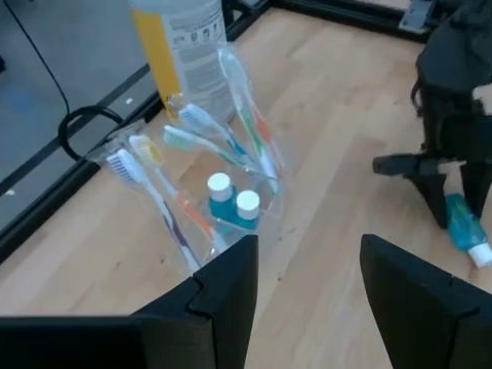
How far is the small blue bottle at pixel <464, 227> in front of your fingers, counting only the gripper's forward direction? Around 9.8 inches forward.
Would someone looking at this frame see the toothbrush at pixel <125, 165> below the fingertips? No.
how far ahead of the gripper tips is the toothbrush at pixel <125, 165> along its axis Something like 5.6 inches.
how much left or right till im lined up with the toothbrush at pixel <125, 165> 4.9 inches to the left, more or less.
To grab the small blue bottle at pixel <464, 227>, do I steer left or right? That's right.
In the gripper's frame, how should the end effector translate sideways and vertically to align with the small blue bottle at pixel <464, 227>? Go 8.1 inches to the right and 4.7 inches down.
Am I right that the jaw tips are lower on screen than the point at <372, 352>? No.
